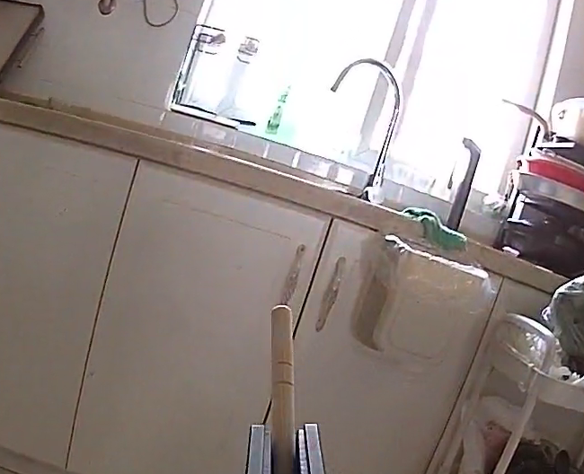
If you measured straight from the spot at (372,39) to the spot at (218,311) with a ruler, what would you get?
Close to 104.6 cm.
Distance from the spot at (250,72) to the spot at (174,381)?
Roughly 96.1 cm in a straight line.
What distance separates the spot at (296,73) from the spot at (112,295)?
It's about 92.1 cm.
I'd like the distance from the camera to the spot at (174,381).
Roughly 103.2 cm.
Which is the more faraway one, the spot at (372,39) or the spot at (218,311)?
It's the spot at (372,39).
